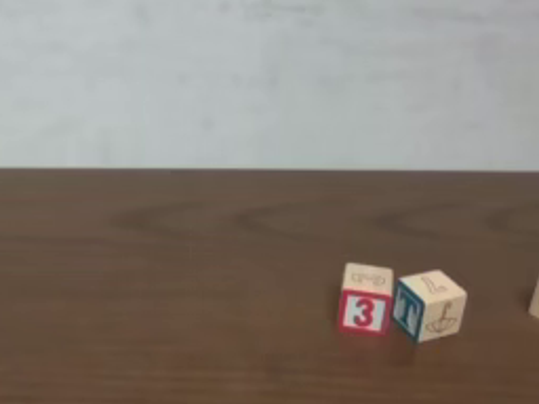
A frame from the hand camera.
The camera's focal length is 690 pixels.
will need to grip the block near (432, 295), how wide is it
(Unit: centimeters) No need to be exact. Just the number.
4

